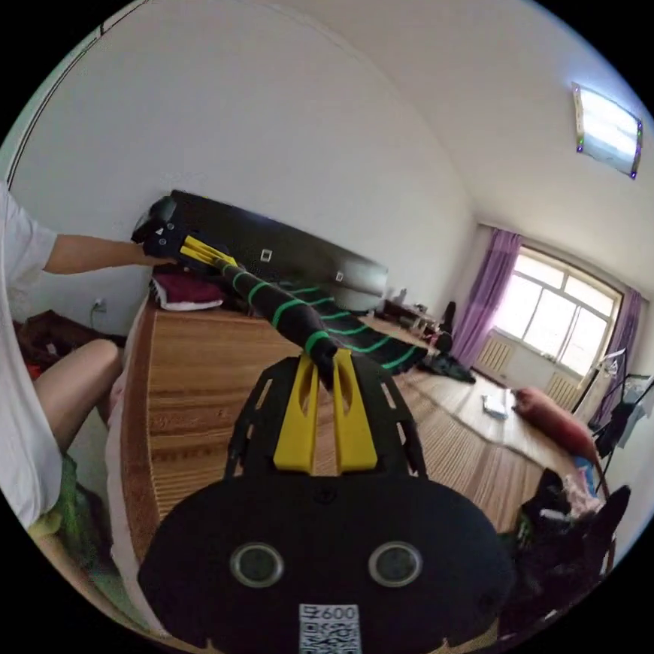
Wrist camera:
1. Give the 3D distance separating the spot at pixel (x=274, y=255) and the spot at pixel (x=321, y=138). In centimetres, please. Leave out the unit.
109
2. how far is the spot at pixel (x=204, y=193) from the spot at pixel (x=460, y=305) in real life
In centimetres, please. Leave out the unit.
455
3. At what distance from the camera does the spot at pixel (x=419, y=302) appear (centimetres)? Leave out the unit.
327
4. Now determine: the spot at pixel (x=405, y=144) or the spot at pixel (x=274, y=255), which is farther from the camera?
spot at pixel (x=405, y=144)
5. Where along the depth axis is the spot at pixel (x=460, y=305), counting from the camera (centimetres)? Leave out the unit.
388
6. Between the spot at pixel (x=204, y=193) and the spot at pixel (x=294, y=265), what's closest to the camera?
spot at pixel (x=204, y=193)
7. Camera distance of the spot at pixel (x=321, y=138) (centimetres)? Leave out the unit.
134
